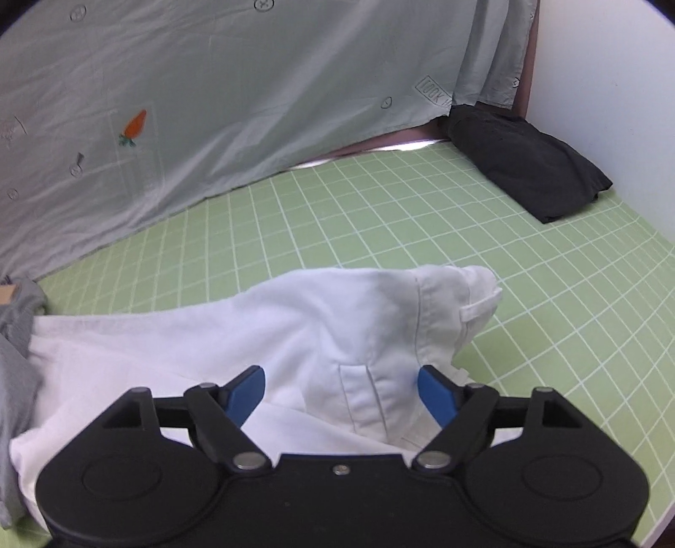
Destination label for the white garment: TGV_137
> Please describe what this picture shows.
A black gripper with blue pads is positioned over a white garment on a green surface with a white grid, with a folded black cloth, a grey cloth and a hanging printed fabric also in view.
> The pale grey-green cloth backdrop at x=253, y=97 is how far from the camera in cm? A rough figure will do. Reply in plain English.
Roughly 41 cm from the viewpoint.
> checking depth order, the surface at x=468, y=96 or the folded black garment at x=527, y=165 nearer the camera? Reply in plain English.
The folded black garment at x=527, y=165, I think.
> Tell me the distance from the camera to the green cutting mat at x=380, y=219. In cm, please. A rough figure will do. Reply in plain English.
Roughly 39 cm.
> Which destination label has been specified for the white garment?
The specified destination label is TGV_137.
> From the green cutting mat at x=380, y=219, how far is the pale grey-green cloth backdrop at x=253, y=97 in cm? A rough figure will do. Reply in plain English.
Around 28 cm.
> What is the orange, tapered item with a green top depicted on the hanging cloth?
A carrot.
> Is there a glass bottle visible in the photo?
No, there is not.
